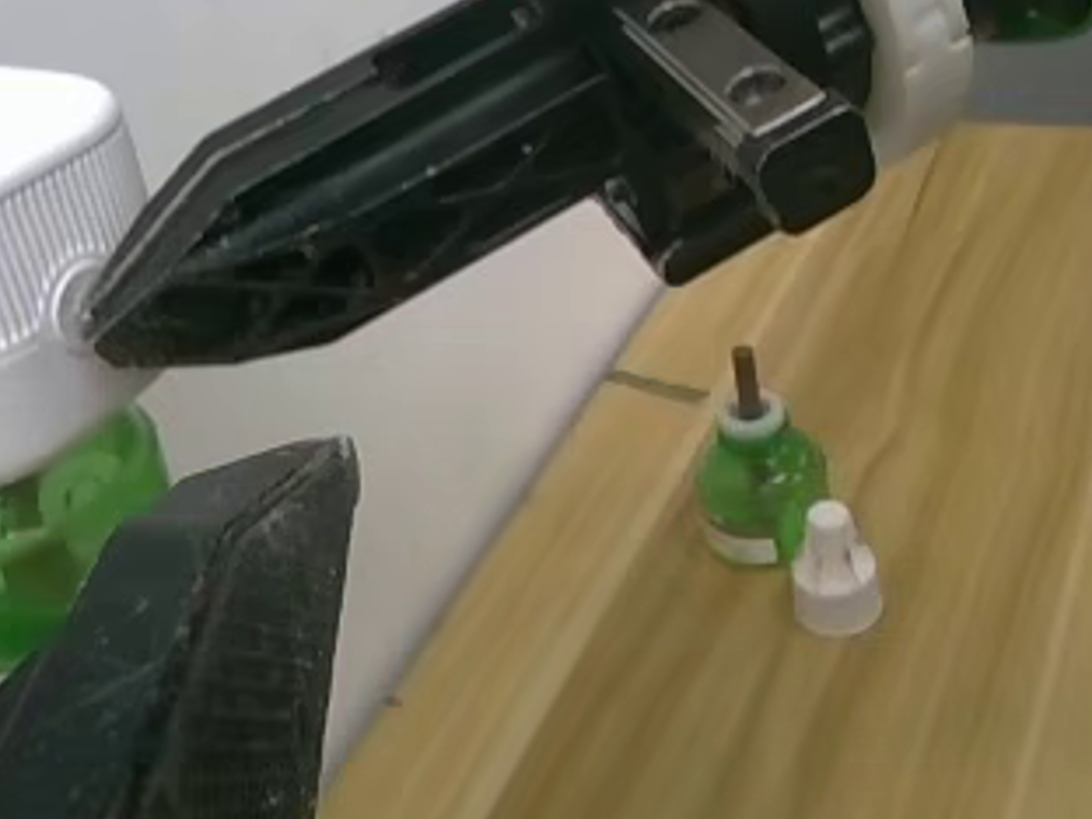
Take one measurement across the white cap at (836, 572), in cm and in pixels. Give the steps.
True span ≈ 4.2 cm
Opposite edges: (836, 502), (836, 635)
Apparent span = 635 − 502 = 133 px
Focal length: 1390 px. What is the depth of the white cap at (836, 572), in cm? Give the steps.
Distance from the camera = focal length × true span ÷ apparent span = 1390 × 4.2 ÷ 133 = 43.9 cm
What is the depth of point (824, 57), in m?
0.176
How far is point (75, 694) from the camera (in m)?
0.067
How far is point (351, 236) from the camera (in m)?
0.163
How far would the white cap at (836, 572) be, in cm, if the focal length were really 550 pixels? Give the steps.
Distance from the camera = focal length × true span ÷ apparent span = 550 × 4.2 ÷ 133 = 17.4 cm
